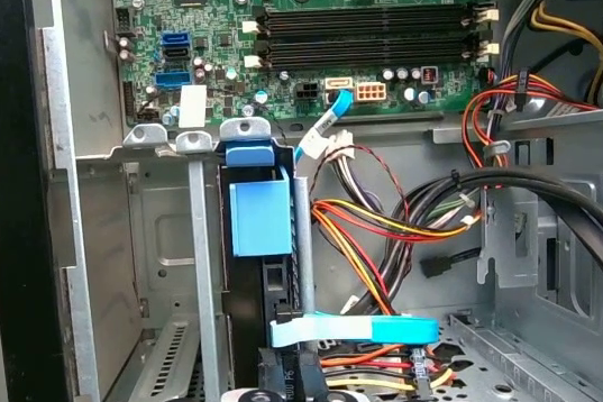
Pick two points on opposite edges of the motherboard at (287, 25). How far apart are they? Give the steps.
Actual size: about 23.8 cm
Edge pixels: (116, 25), (490, 25)
Size in the image = 490 - 116 = 374 px
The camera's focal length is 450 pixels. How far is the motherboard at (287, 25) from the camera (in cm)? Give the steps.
Depth = focal length * actual size / size in the image = 450 * 23.8 / 374 = 28.6 cm
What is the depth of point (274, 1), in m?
0.285
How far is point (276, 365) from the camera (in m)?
0.146
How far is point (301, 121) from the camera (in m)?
0.297
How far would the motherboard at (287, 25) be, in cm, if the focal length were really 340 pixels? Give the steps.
Depth = focal length * actual size / size in the image = 340 * 23.8 / 374 = 21.6 cm
